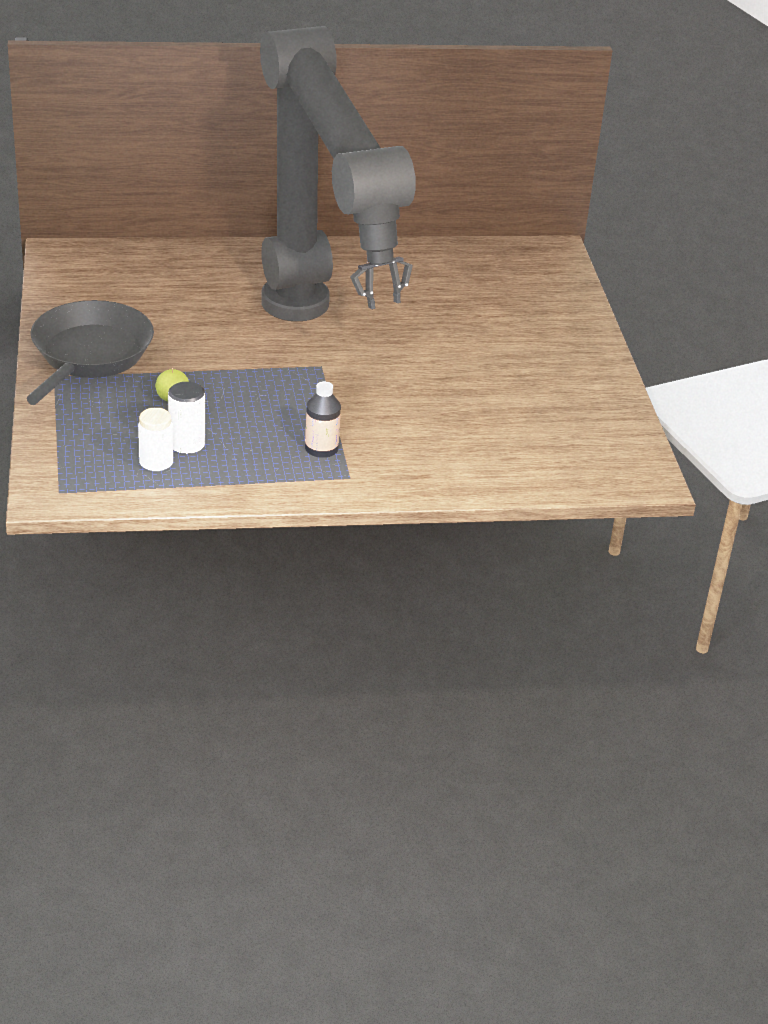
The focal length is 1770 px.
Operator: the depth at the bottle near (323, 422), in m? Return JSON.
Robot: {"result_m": 3.22}
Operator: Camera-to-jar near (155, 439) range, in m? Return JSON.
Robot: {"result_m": 3.15}
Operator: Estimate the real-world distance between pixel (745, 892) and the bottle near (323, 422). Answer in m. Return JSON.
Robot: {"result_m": 1.26}
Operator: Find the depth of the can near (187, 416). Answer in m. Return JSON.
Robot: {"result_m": 3.20}
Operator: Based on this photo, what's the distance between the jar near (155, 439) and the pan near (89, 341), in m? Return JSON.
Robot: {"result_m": 0.46}
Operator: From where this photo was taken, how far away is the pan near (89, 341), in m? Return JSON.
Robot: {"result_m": 3.52}
